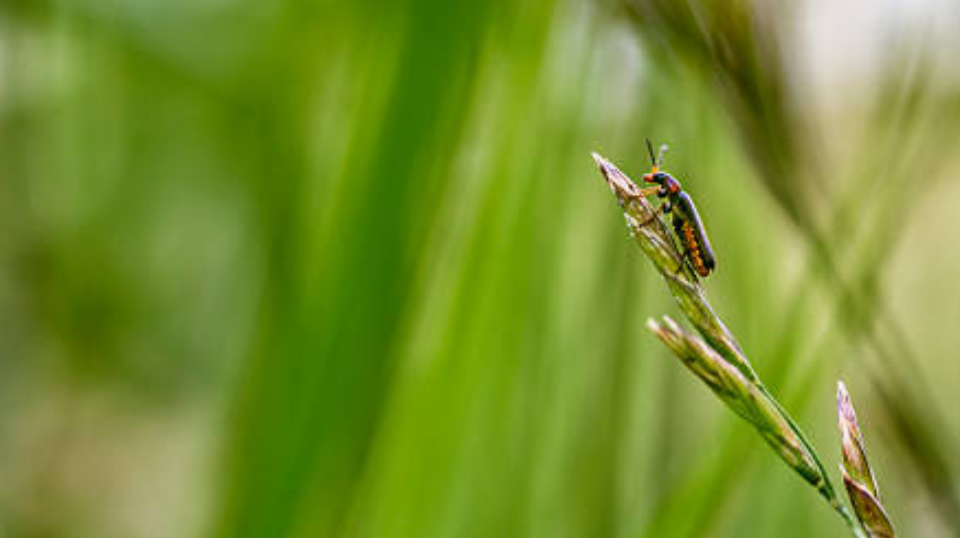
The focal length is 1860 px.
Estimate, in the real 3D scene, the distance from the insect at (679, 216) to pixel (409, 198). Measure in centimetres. 2.9
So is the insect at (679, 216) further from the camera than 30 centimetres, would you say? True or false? false
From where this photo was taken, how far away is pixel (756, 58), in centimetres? 17.8
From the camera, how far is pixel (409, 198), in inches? 7.6
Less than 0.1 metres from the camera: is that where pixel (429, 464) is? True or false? false
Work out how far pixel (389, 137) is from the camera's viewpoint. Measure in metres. 0.194
